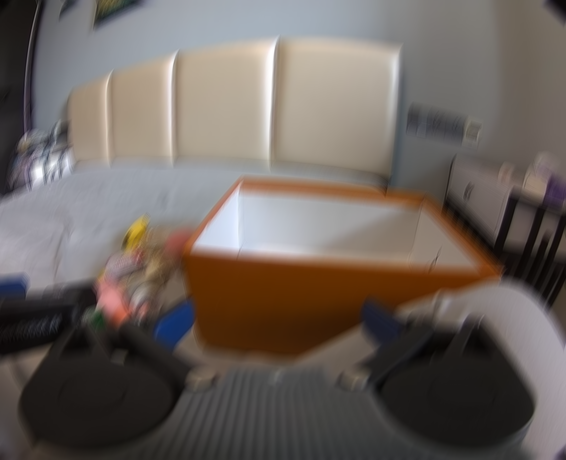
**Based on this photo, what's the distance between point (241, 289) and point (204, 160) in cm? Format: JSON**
{"value_cm": 96.0}

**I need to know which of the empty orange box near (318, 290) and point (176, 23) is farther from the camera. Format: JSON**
{"value": "point (176, 23)"}

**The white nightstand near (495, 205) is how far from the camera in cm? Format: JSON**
{"value_cm": 52.5}

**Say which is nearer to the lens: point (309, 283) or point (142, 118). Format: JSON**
{"value": "point (309, 283)"}

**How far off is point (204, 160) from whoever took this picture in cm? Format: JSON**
{"value_cm": 104.3}

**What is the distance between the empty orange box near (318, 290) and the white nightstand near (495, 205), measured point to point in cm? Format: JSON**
{"value_cm": 64.2}

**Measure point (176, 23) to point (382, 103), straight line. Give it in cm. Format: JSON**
{"value_cm": 98.4}

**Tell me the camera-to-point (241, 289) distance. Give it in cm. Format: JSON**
{"value_cm": 20.2}

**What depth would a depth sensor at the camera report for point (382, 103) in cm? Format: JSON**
{"value_cm": 77.5}

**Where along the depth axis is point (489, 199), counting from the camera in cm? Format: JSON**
{"value_cm": 55.6}

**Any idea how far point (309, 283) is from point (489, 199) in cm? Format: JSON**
{"value_cm": 67.5}

